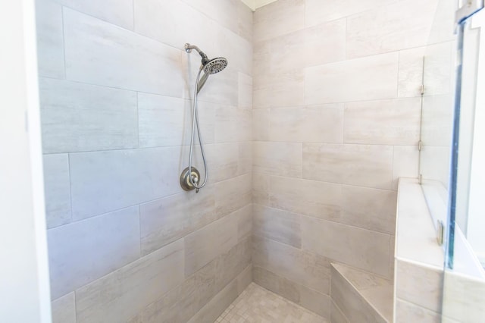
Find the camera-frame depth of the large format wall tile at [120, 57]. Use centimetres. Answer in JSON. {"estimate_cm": 98.1}
